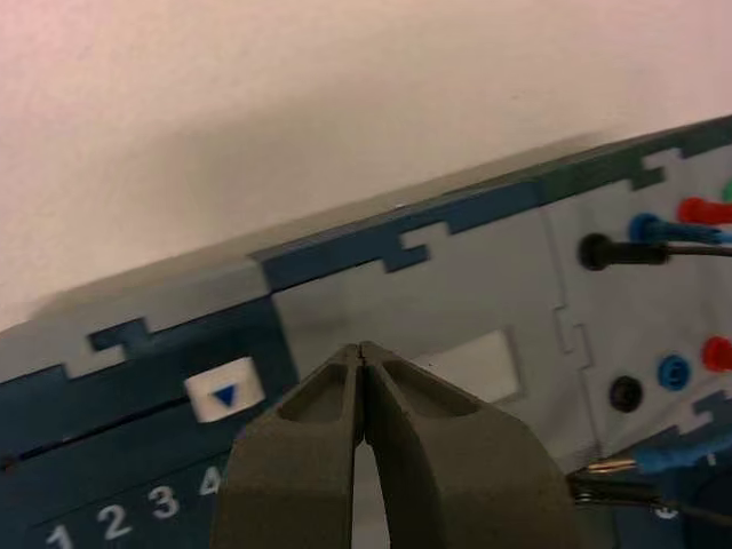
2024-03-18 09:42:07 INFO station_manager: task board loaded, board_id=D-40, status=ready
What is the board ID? D-40
What's the depth to the top slider near (223, 396) in m? 0.136 metres.
Please tell me the depth of point (726, 150) as seen from the camera. Report lengths in m. 0.201 metres.
is the camera less than 0.19 metres away from point (701, 34)
Write 1 for yes and 0 for no. 0
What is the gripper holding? Nothing, it looks empty.
how far is point (405, 212) from the top slider near (223, 396) in real life
Report lengths in m. 0.082 metres.
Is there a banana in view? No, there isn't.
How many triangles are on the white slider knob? There is one triangle on the white slider knob.
